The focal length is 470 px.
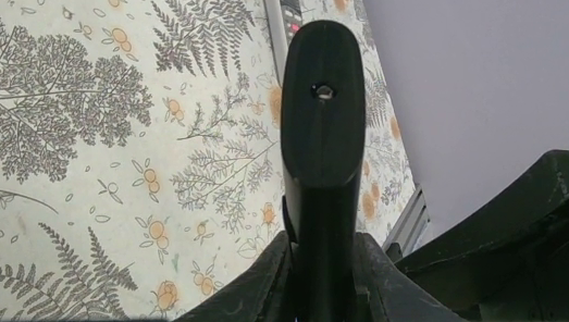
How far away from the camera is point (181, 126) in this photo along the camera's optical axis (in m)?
0.36

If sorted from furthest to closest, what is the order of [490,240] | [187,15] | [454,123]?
[454,123] → [187,15] → [490,240]

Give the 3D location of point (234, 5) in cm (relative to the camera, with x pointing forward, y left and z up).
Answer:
(45.6, 4.5, 14.6)

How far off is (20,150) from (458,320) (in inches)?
9.82

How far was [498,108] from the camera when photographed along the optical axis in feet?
2.48

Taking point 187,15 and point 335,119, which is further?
point 187,15

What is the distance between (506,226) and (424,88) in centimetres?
67.9

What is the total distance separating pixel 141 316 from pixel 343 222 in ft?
0.82

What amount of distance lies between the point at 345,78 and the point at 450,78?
2.487 ft

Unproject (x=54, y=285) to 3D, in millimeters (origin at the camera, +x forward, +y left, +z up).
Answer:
(257, 120, -66)

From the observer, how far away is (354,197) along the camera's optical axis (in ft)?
0.27

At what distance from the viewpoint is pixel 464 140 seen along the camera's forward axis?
2.619 ft

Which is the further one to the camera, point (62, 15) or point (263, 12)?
point (263, 12)

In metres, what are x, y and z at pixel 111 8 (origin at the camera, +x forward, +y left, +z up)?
(0.331, 0.114, 0.102)

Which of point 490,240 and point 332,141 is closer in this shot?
point 332,141

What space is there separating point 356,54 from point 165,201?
271mm

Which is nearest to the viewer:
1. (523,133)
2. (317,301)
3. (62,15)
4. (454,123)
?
(317,301)

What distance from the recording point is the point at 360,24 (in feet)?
2.48

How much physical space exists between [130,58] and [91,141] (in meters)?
0.07

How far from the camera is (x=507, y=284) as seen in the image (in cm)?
18.7

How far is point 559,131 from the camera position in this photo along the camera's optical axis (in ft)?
2.37

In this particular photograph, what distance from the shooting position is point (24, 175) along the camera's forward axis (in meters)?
0.26

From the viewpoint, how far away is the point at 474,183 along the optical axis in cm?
81.3
